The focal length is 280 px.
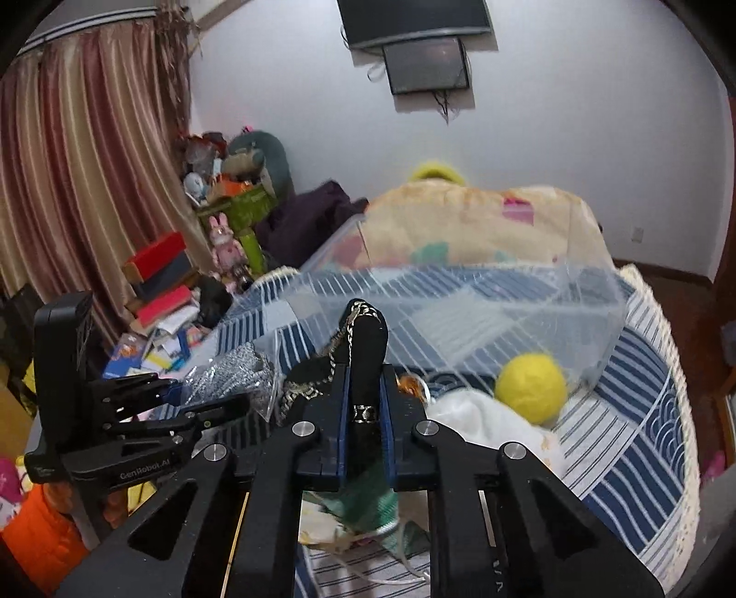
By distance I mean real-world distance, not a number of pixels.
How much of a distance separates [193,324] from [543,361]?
85.4 centimetres

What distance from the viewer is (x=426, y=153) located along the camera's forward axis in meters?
1.319

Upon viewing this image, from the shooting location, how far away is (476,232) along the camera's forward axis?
583 mm

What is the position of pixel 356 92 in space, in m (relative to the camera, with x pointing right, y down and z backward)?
(-0.019, -1.144, -1.219)

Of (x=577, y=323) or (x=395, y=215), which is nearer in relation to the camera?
(x=577, y=323)

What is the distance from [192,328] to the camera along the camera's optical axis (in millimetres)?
733

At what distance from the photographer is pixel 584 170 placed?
0.993 m

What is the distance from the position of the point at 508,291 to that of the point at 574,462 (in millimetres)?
181

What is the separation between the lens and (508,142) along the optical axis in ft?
3.635

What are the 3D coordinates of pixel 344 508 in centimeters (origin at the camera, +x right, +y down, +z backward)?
(-0.7, 9.9, -11.2)

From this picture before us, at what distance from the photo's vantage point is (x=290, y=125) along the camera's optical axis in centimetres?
145.9

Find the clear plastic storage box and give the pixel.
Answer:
(594, 304)

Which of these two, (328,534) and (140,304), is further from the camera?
(140,304)

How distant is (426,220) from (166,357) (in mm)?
817

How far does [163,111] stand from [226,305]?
178.4 cm

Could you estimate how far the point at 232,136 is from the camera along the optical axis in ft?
5.315

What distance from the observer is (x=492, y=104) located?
101.5cm

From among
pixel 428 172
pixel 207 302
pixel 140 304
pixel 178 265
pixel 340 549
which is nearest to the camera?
pixel 340 549
